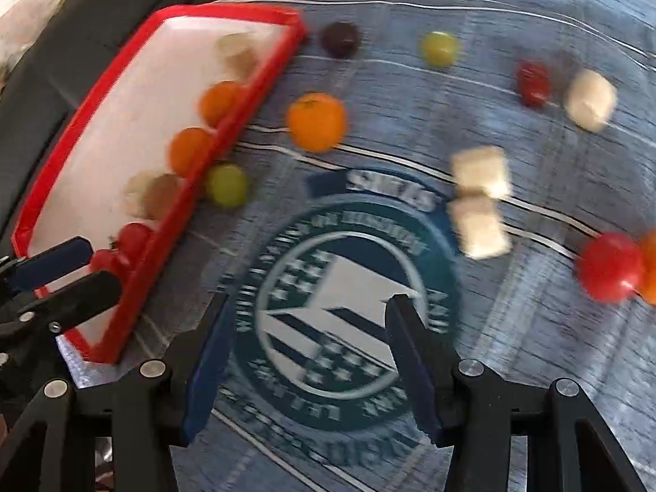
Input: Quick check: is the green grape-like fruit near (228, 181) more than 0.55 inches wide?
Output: yep
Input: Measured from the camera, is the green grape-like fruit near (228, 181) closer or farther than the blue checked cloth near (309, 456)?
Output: farther
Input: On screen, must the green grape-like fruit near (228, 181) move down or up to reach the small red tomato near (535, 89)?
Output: up
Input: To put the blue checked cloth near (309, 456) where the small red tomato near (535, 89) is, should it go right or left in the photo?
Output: right
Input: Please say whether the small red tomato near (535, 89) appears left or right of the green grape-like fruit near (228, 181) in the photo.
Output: right
